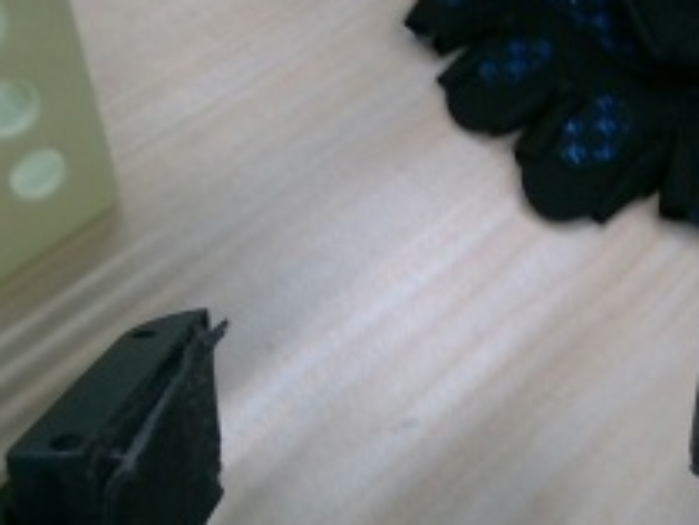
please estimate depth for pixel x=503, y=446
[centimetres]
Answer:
12.4 cm, roughly.
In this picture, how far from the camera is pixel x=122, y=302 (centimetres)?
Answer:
It's 13.4 cm away.
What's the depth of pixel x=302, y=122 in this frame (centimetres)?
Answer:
It's 16.0 cm away.
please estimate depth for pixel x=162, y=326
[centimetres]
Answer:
It's 9.0 cm away.
